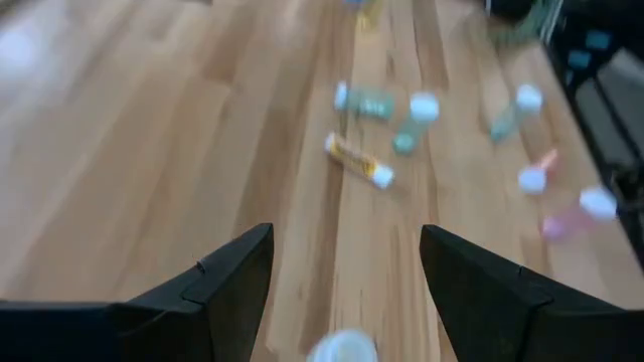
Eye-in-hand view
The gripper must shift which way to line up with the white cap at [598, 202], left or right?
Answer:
Right.
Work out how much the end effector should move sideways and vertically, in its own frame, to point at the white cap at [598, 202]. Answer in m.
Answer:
Right by 0.227 m; down by 0.055 m.
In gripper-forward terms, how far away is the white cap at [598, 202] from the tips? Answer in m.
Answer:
Approx. 0.161 m.
